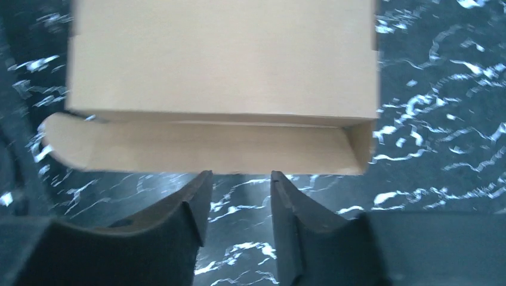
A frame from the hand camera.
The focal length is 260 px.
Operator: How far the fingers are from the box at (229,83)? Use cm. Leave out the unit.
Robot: 9.7
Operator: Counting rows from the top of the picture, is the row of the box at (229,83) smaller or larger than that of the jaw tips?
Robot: smaller
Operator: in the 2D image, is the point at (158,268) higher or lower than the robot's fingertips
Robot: lower
